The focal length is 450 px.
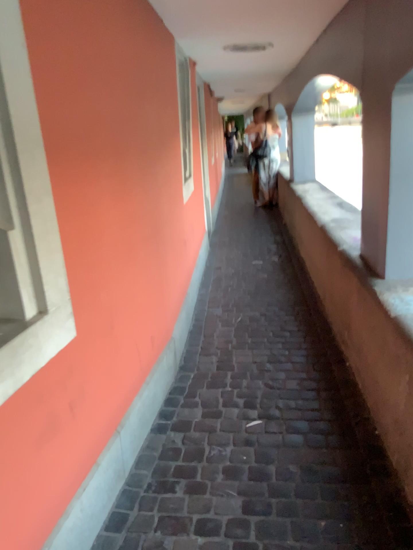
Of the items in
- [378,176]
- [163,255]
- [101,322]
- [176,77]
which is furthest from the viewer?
[176,77]

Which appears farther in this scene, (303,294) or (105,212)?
(303,294)

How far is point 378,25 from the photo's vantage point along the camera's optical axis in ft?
6.31

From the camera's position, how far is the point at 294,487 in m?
1.74

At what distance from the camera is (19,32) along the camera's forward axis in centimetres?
117

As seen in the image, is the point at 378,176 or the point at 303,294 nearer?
the point at 378,176

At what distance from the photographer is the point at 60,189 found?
55.0 inches

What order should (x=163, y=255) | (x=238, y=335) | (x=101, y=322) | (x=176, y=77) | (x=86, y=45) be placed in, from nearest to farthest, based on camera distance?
(x=86, y=45) < (x=101, y=322) < (x=163, y=255) < (x=238, y=335) < (x=176, y=77)

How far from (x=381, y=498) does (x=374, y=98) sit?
164cm

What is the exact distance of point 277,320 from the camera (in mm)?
3275

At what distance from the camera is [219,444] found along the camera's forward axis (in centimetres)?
201

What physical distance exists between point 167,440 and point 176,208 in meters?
1.56

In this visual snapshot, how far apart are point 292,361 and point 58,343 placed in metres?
1.67

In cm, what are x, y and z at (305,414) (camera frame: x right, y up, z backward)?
(48, -70, -216)

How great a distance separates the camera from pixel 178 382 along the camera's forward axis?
253 centimetres

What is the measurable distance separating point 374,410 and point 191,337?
139 cm

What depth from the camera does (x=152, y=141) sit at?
230 centimetres

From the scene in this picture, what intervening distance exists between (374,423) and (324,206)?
259 centimetres

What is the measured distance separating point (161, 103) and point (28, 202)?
1537 mm

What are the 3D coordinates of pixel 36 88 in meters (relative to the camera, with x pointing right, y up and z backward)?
(-0.47, 0.50, -1.25)

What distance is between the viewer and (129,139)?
1941 mm

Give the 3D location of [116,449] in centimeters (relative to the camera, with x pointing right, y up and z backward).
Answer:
(-35, -70, -176)

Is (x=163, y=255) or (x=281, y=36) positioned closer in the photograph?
(x=163, y=255)
